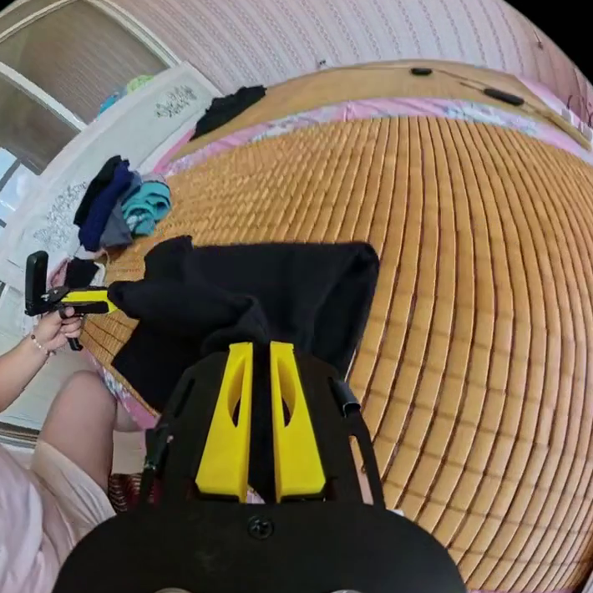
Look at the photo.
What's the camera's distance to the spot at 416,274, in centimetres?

24.5 cm

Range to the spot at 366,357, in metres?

0.218 m

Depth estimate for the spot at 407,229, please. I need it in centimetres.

28.0 cm

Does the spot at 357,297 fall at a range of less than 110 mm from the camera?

no

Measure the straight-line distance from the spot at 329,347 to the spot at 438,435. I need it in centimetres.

13.0 cm

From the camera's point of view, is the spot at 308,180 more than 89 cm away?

no

